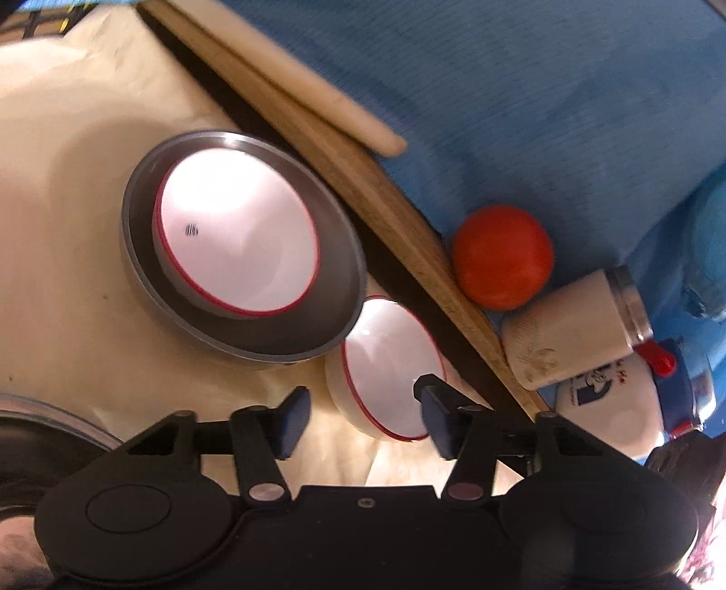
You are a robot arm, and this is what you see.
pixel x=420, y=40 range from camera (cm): 17.4
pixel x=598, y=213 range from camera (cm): 18.3
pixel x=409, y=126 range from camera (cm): 22.3
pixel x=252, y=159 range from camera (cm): 15.5
